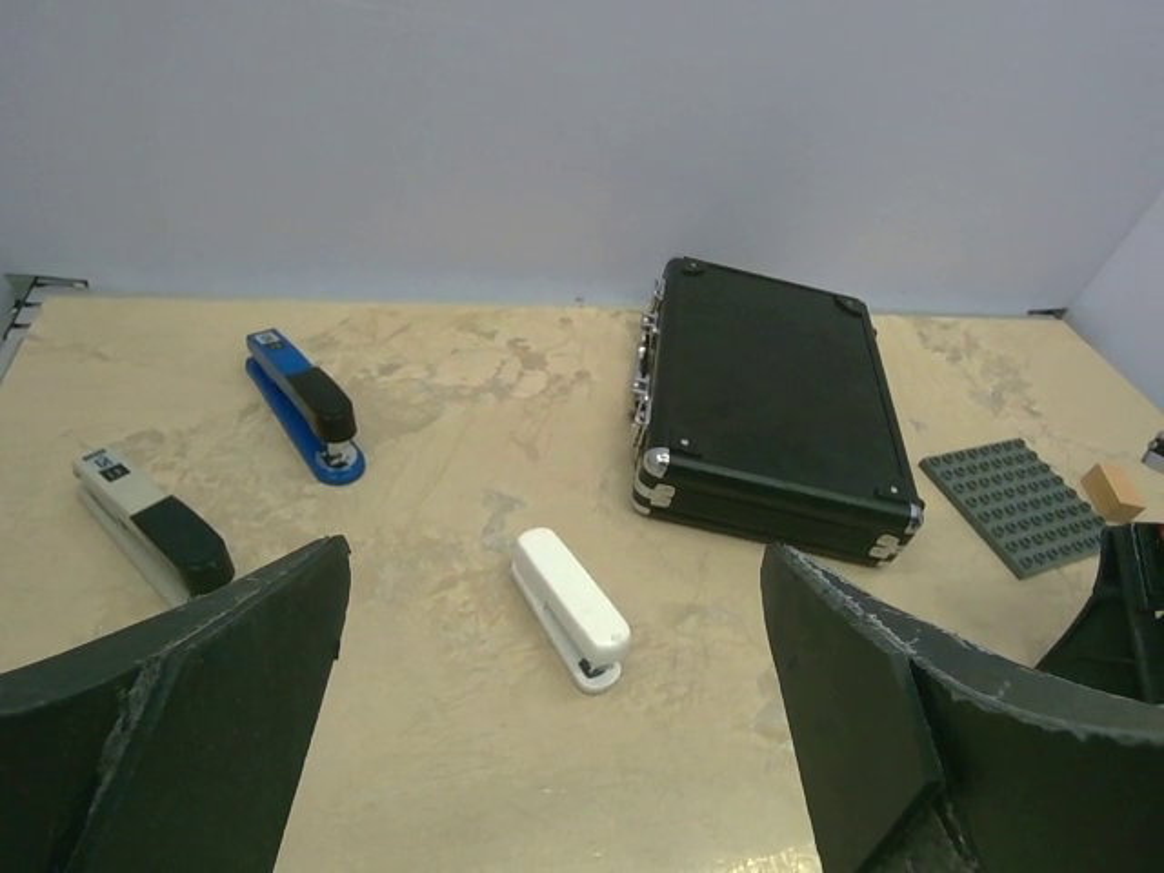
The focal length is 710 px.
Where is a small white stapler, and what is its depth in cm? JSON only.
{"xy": [588, 632], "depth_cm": 40.4}
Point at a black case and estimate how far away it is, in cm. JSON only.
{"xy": [761, 408], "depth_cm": 55.5}
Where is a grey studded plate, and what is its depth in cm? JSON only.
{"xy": [1008, 491], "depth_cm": 62.1}
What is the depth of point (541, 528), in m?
0.511
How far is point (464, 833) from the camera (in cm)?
36.3
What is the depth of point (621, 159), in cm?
64.4
